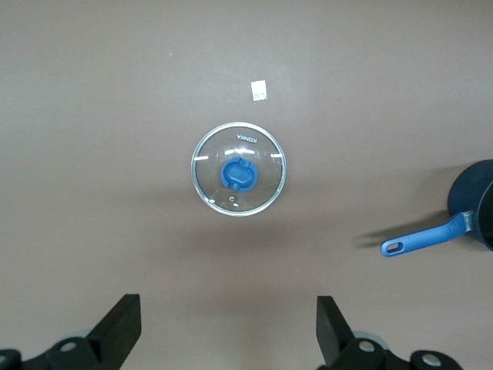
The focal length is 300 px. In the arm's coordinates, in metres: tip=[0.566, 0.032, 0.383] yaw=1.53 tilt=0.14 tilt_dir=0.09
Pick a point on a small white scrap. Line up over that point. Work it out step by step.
Small white scrap: pixel (259, 90)
Going straight down, the gripper lands at: (238, 179)
Gap right in the image ≈ 0.039 m
Gap up in the image ≈ 0.146 m
Image right, in the arm's axes = (cos(yaw), sin(yaw)) = (cos(1.53), sin(1.53)) = (0.041, 0.999)
Image up, in the arm's axes = (-sin(yaw), cos(yaw)) = (-0.999, 0.041)
Move = gap right × image right + gap up × image up = 0.039 × (0.041, 0.999) + 0.146 × (-0.999, 0.041) = (-0.144, 0.045) m
New position = tip + move = (0.566, 0.032) + (-0.144, 0.045) = (0.422, 0.077) m
Length of the move = √((-0.144)² + 0.045²) = 0.151 m
Lined up already (within 0.02 m)? 0.151 ≥ 0.02, so no
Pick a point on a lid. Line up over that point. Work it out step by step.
Lid: pixel (239, 161)
Going straight down, the gripper lands at: (238, 179)
Gap right in the image ≈ 0.002 m
Gap up in the image ≈ 0.029 m
Image right, in the arm's axes = (cos(yaw), sin(yaw)) = (cos(1.53), sin(1.53)) = (0.041, 0.999)
Image up, in the arm's axes = (-sin(yaw), cos(yaw)) = (-0.999, 0.041)
Move = gap right × image right + gap up × image up = 0.002 × (0.041, 0.999) + 0.029 × (-0.999, 0.041) = (-0.029, 0.003) m
New position = tip + move = (0.566, 0.032) + (-0.029, 0.003) = (0.537, 0.035) m
Length of the move = √((-0.029)² + 0.003²) = 0.029 m
Lined up already (within 0.02 m)? 0.029 ≥ 0.02, so no
